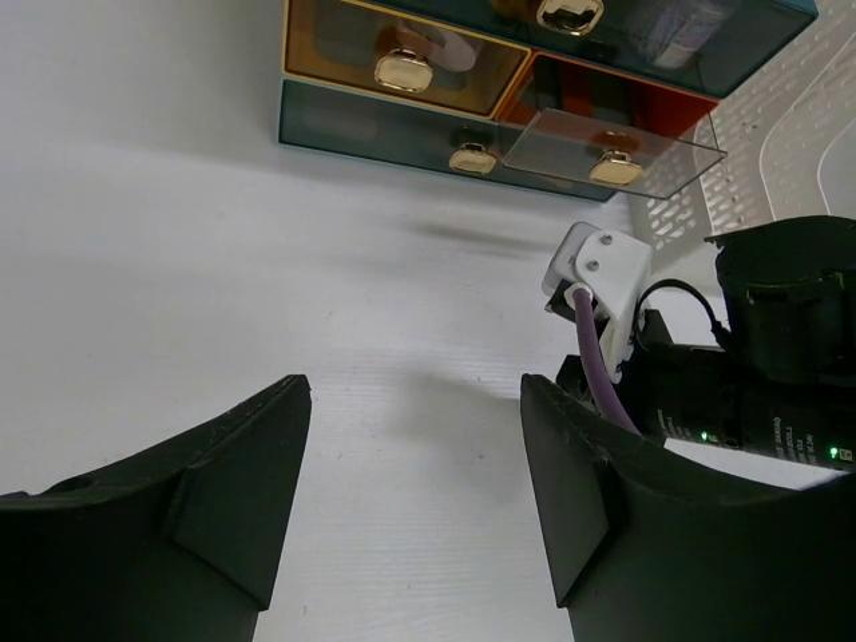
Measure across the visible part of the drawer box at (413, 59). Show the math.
Actual size ≈ 16.1 cm
Opposite edges: (285, 31), (514, 81)
Size in pixels = √((514 - 285)² + (81 - 31)²) = 234 px
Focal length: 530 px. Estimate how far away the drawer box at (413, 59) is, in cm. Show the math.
Depth = focal length · actual size / size in pixels = 530 · 16.1 / 234 = 36.5 cm
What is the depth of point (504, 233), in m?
0.491
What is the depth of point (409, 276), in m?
0.444
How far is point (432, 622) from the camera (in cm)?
35.9
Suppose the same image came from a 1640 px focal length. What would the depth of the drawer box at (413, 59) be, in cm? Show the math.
Depth = focal length · actual size / size in pixels = 1640 · 16.1 / 234 = 112.8 cm
